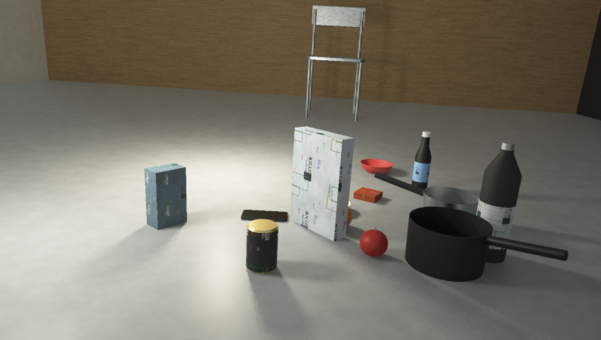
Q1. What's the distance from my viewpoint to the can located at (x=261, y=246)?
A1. 3.2 feet

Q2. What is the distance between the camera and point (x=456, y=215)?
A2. 3.8 feet

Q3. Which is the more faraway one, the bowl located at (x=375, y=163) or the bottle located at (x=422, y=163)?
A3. The bowl

